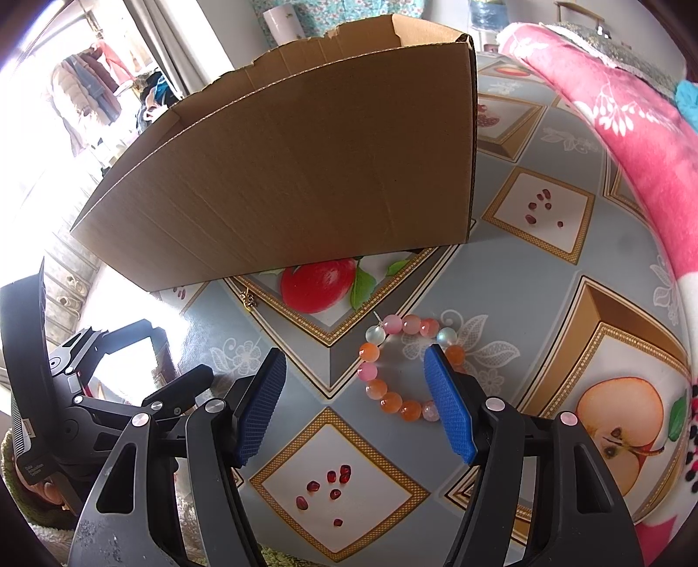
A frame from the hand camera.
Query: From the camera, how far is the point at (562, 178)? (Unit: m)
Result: 0.141
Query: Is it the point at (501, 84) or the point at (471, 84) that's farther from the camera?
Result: point at (501, 84)
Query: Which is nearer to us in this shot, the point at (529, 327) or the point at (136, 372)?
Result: point at (529, 327)
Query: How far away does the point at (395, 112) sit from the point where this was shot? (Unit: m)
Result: 0.078
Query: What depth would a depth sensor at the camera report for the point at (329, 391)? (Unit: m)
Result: 0.128
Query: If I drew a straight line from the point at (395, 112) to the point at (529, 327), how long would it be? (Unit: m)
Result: 0.113
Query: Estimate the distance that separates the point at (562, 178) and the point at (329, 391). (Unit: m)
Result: 0.211
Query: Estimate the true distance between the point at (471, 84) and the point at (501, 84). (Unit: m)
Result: 0.298
